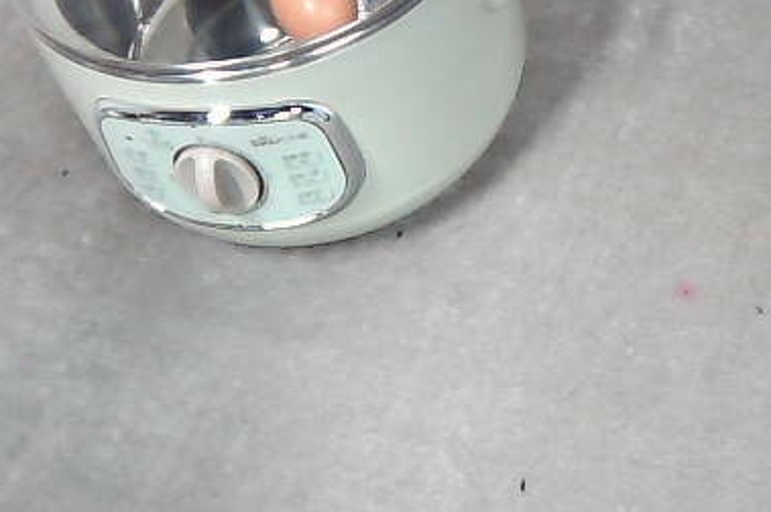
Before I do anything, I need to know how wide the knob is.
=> 3.7 cm
